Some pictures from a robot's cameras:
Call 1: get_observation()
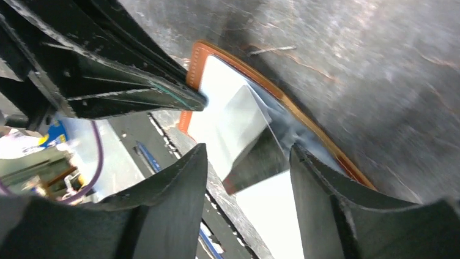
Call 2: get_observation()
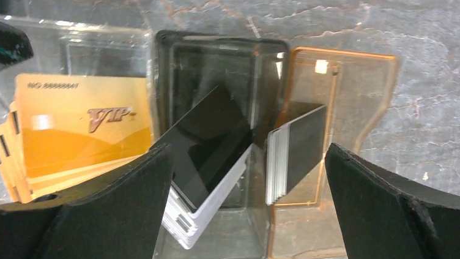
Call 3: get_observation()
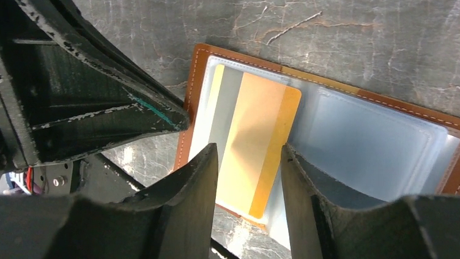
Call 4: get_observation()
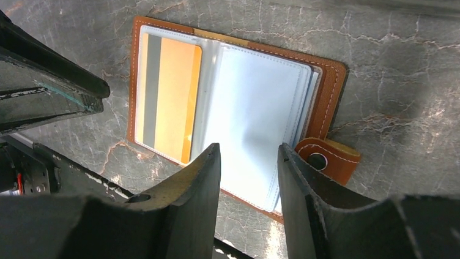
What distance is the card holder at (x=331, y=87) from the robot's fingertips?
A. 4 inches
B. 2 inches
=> B
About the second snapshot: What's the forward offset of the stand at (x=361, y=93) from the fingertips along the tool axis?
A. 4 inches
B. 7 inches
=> A
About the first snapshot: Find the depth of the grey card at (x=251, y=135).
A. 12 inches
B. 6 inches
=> B
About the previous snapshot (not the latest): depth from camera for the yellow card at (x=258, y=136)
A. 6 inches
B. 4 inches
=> A
